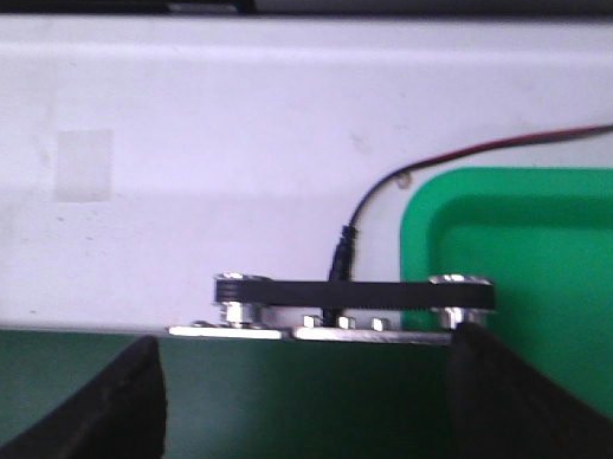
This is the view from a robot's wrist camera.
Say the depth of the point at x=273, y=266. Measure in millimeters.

297

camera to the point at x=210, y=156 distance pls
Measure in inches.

12.3

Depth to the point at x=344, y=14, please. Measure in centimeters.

33.0

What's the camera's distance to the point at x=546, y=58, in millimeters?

318

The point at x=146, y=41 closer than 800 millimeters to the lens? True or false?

true

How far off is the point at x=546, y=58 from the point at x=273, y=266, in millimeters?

186

